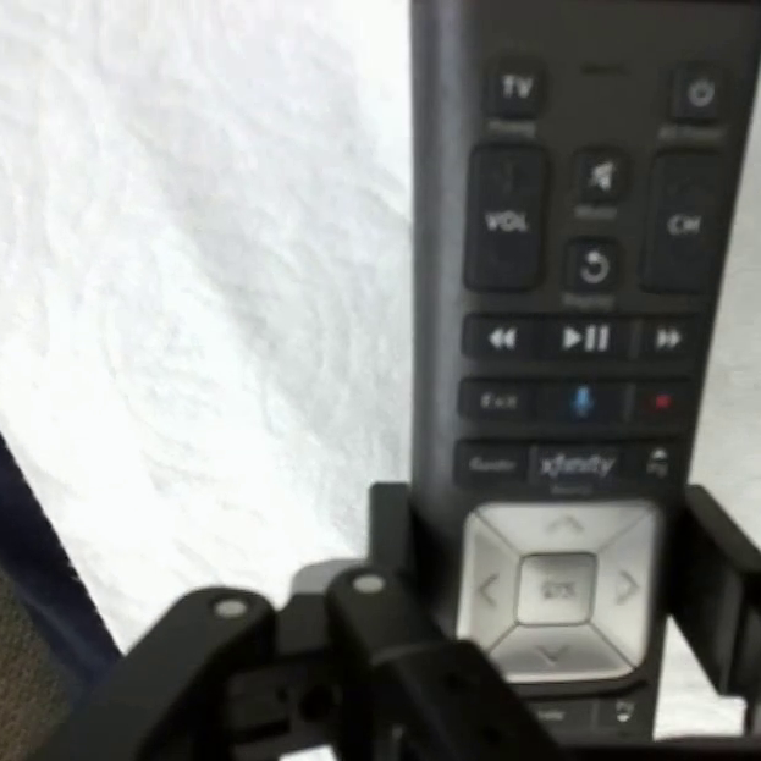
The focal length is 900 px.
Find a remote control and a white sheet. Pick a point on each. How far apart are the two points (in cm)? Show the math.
Remote control: pixel (583, 95), depth ≈ 13.1 cm
White sheet: pixel (126, 160), depth ≈ 17.8 cm
Gap in the image plane ≈ 8.0 cm
Depth gap = 17.8 − 13.1 = 4.7 cm
Distance = √(gap in the image plane² + depth gap²) = √(8.0² + 4.7²) = 9.3 cm
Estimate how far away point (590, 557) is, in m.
0.157
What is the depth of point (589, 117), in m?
0.132
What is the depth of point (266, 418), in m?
0.200
